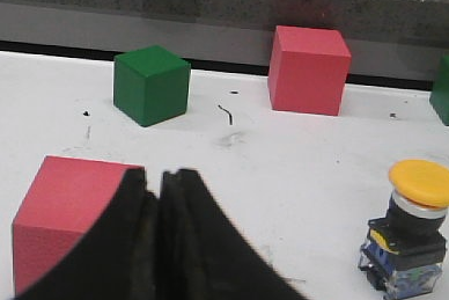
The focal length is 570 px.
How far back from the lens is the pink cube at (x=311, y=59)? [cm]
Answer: 49
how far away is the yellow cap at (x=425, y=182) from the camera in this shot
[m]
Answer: 0.30
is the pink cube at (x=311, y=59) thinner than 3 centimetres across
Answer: No
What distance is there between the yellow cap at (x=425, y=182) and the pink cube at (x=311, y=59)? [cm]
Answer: 20
